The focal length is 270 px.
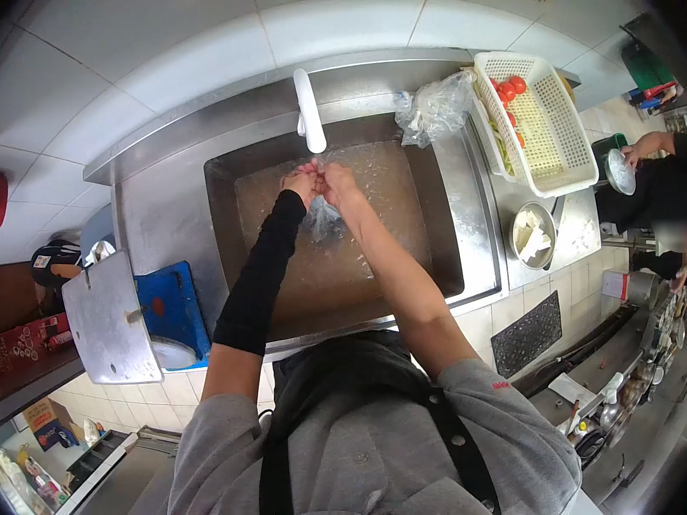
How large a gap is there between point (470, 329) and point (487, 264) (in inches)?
47.19

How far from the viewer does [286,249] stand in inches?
17.64

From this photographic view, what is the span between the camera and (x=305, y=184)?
500 mm

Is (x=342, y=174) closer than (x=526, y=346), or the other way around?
(x=342, y=174)

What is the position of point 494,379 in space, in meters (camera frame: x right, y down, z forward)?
(0.175, 0.139, 0.243)

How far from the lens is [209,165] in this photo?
2.081 ft

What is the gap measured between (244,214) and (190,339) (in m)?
0.46

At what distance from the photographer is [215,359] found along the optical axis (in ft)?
1.00

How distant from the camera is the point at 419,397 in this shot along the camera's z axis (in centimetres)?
27.1

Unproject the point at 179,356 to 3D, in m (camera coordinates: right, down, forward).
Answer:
(-0.395, 0.238, 0.517)

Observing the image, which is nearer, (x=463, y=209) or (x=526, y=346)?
(x=463, y=209)

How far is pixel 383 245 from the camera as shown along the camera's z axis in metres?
0.44

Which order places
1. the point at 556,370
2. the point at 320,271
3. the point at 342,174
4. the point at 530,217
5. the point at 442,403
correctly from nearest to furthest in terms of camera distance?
1. the point at 442,403
2. the point at 342,174
3. the point at 530,217
4. the point at 320,271
5. the point at 556,370

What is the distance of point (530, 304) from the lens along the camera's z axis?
155.8 cm

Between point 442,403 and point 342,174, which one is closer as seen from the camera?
point 442,403

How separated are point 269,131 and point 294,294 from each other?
54.3 cm

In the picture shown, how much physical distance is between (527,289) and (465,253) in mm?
1381

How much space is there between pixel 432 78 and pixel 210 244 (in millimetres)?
738

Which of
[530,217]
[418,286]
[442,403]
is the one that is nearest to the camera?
[442,403]

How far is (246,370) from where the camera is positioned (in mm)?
308

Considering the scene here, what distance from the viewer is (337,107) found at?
61.7cm

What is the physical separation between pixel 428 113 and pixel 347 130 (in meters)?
0.34

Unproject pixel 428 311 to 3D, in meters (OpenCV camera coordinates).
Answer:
(0.125, 0.078, 0.368)
